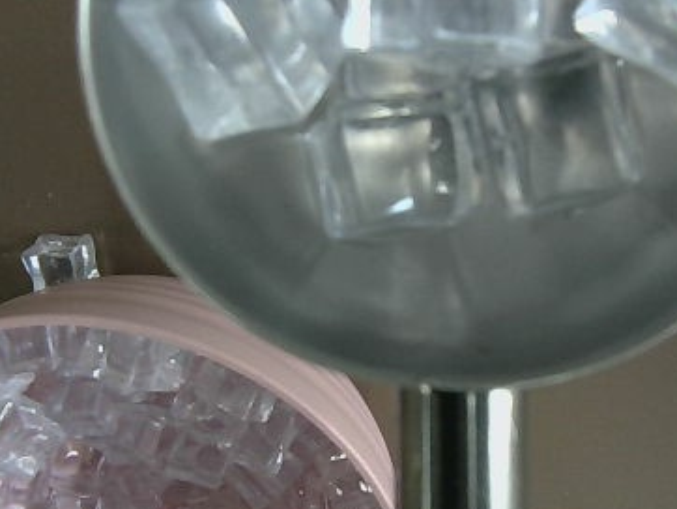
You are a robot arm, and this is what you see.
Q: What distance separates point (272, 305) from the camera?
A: Looks like 11.6 cm.
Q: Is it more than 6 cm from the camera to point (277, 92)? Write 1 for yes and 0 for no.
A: 1
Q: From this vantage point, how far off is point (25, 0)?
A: Estimated at 31.4 cm.
